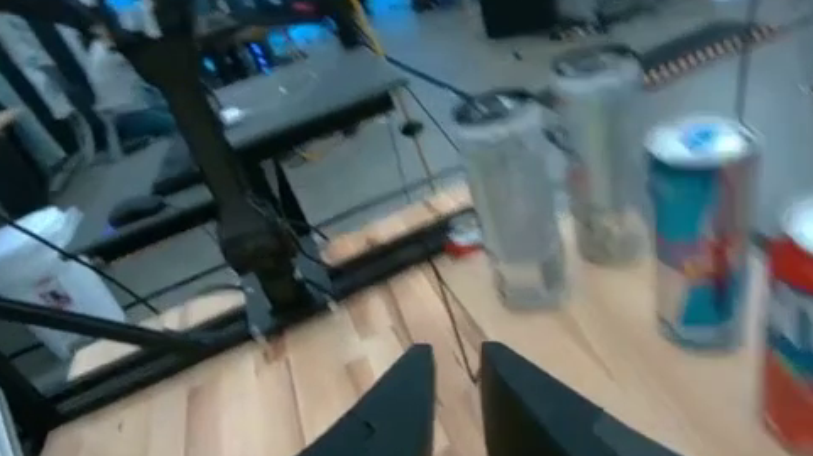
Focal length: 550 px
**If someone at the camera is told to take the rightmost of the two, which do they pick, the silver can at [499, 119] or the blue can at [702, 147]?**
The blue can.

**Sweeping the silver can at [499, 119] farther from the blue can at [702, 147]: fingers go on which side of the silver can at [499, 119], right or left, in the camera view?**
Right.

